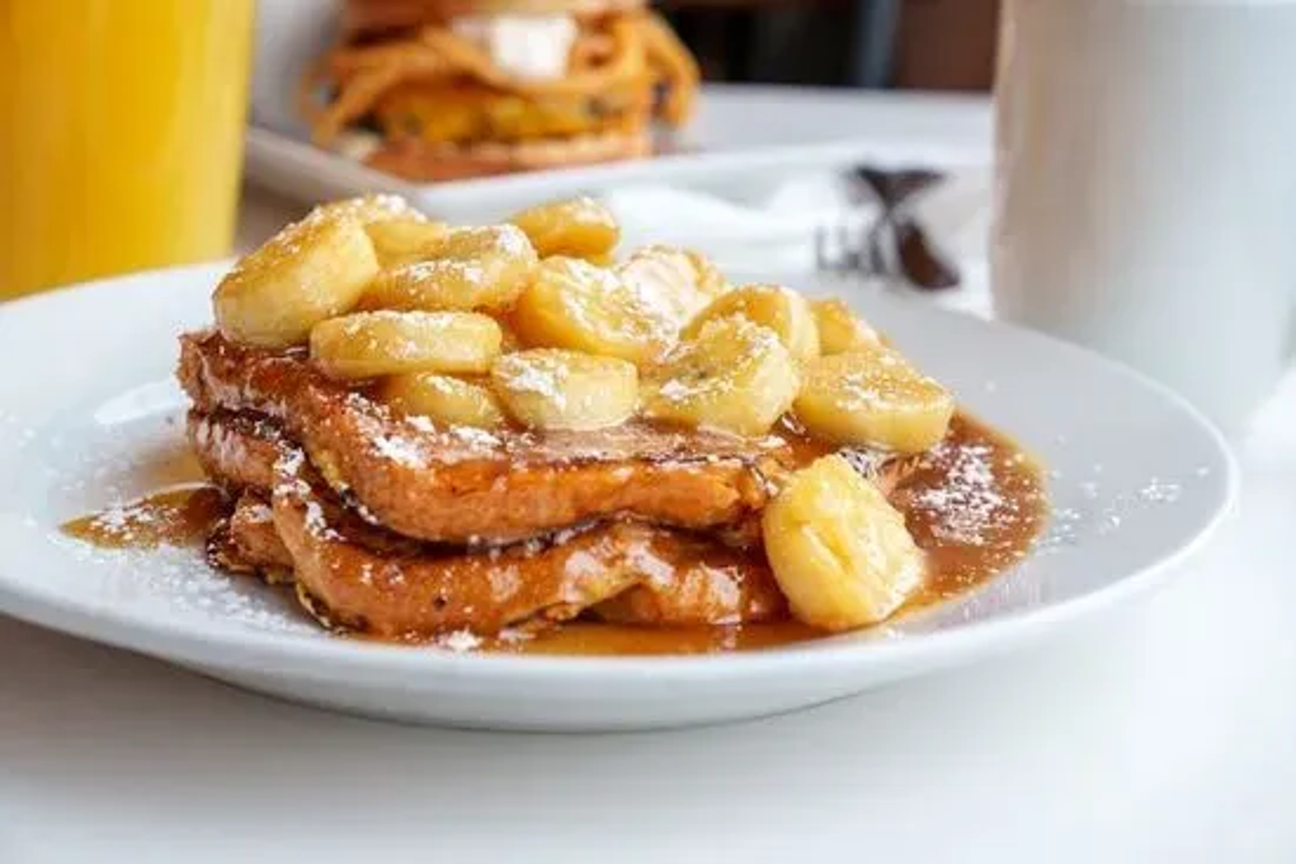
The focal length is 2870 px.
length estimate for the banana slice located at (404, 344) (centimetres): 3.5
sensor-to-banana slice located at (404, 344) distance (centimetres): 52.6
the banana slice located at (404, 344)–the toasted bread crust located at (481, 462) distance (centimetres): 3.4
